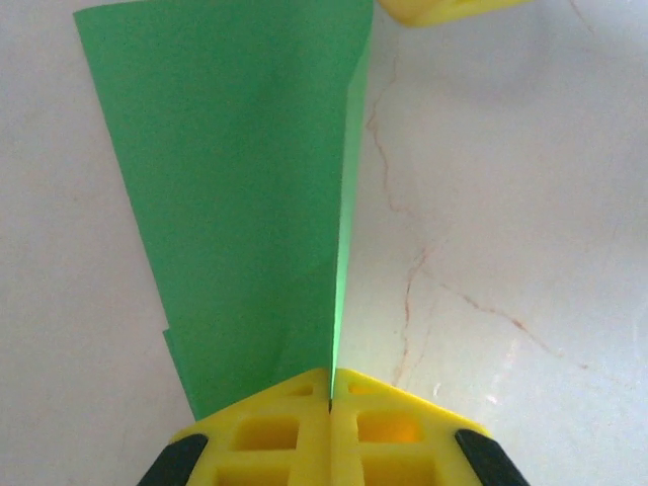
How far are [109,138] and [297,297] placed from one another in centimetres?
7.3

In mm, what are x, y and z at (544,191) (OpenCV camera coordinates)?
(74, -17, 132)

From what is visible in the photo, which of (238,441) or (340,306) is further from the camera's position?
(340,306)

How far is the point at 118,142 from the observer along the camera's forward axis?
11.6cm

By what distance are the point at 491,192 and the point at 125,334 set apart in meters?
0.12

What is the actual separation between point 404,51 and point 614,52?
86 millimetres

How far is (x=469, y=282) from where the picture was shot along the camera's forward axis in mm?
120

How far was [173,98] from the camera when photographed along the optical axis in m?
0.12

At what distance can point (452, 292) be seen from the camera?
119mm

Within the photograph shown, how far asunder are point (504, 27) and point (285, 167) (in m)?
0.10

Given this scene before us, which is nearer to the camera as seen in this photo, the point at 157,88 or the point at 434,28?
the point at 157,88

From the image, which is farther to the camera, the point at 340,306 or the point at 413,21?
the point at 340,306

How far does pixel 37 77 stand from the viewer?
0.12m

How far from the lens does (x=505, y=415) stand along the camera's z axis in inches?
4.37

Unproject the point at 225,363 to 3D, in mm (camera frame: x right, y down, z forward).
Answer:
(-26, 32, 104)

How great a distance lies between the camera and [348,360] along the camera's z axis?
109mm

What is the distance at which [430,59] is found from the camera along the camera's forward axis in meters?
0.14
